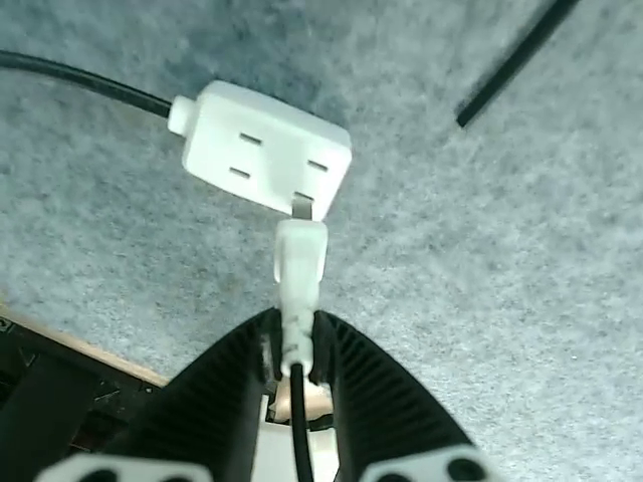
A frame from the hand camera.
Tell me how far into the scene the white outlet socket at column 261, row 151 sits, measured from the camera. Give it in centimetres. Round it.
14
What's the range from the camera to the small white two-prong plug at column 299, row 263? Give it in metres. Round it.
0.12
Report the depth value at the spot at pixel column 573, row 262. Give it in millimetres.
181
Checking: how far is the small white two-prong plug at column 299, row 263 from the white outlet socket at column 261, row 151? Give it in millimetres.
38
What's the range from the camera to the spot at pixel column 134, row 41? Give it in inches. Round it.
5
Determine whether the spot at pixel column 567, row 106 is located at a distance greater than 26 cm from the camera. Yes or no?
no
